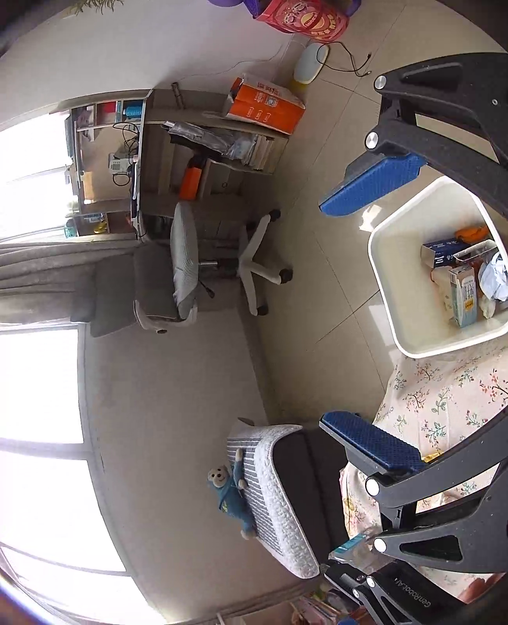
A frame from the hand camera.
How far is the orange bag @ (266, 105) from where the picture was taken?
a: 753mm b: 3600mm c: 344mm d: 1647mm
a

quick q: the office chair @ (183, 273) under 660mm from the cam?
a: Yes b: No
b

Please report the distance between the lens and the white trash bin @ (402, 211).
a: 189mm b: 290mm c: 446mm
b

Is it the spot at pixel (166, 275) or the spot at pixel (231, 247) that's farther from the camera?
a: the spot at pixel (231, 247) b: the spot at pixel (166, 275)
a

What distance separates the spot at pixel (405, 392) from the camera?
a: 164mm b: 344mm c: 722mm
b

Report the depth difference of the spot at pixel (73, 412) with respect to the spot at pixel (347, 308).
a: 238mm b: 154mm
b

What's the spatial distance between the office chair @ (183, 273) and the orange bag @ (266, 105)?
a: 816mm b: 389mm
a

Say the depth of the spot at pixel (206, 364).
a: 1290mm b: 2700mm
a

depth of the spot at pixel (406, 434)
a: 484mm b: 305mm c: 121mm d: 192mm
b

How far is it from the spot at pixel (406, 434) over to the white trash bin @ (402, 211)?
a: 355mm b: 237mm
a

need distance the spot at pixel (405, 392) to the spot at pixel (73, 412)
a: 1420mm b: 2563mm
a

